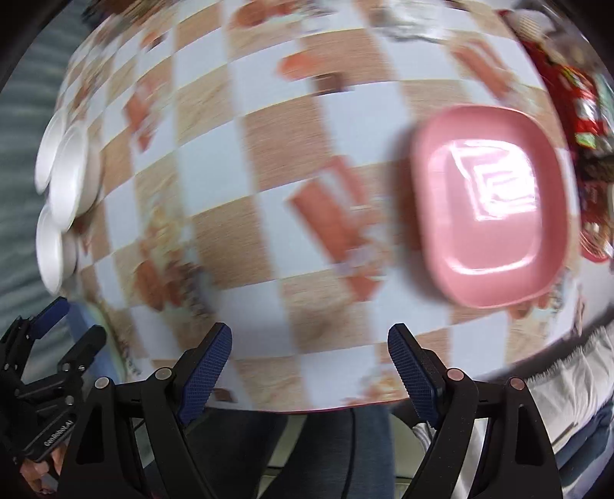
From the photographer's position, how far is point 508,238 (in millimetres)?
132

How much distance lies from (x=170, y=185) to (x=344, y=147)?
5.57 inches

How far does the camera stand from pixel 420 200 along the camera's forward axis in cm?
14.1

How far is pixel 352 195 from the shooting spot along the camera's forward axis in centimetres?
15.0

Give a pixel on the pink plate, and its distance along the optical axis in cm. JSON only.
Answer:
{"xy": [489, 203], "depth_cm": 13.1}

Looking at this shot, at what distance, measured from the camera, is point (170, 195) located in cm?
16.8

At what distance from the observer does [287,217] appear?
6.28 inches

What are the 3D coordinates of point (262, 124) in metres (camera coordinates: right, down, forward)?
(-0.034, -0.098, 0.149)

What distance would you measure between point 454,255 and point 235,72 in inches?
8.72

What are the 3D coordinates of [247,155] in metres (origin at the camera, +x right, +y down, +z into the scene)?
(-0.045, -0.076, 0.154)

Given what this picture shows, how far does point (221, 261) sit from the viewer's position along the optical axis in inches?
6.82

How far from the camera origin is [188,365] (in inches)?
3.05

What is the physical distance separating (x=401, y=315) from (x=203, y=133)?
20.6 centimetres

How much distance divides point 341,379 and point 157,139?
0.867ft

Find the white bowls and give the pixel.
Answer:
(73, 177)

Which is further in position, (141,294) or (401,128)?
(141,294)

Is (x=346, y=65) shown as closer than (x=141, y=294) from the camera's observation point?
Yes

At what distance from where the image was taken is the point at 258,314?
17.6 cm
